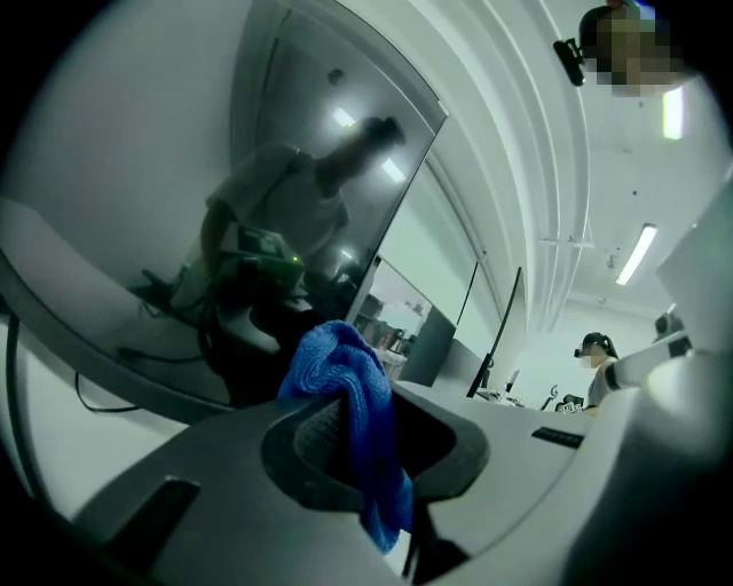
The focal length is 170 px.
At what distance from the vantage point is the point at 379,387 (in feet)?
0.274

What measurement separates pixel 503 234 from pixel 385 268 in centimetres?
88.6

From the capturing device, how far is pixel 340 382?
8.2cm

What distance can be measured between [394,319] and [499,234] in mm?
902

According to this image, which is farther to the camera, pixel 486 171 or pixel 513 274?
pixel 513 274

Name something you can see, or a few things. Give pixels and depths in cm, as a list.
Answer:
- cloth (372, 418): 8.0 cm

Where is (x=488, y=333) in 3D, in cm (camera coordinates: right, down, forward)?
(134.2, 44.2, 168.1)

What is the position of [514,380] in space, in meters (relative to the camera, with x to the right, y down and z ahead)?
(2.133, 1.262, 1.914)

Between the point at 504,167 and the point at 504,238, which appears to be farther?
the point at 504,238

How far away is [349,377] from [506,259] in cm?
147.8

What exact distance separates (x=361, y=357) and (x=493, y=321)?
2.203m

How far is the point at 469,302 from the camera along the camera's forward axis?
117.5cm

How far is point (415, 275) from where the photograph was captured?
74.5 cm

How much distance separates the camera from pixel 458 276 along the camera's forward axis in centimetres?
101.4

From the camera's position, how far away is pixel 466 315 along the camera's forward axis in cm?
117.8

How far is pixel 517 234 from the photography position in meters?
1.016

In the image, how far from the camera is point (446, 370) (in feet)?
1.469

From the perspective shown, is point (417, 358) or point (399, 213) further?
point (417, 358)
